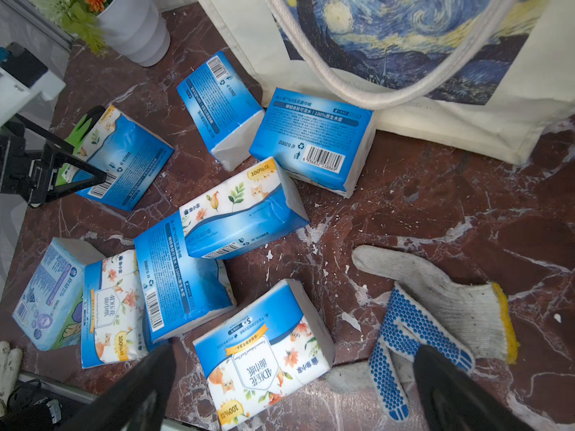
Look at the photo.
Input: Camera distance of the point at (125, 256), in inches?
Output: about 13.3 in
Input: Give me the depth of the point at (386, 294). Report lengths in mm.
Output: about 289 mm
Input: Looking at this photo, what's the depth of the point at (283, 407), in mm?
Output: about 300 mm
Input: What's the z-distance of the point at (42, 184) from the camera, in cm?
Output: about 29.1 cm
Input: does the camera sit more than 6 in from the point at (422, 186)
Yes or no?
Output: yes
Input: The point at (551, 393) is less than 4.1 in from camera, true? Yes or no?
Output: no
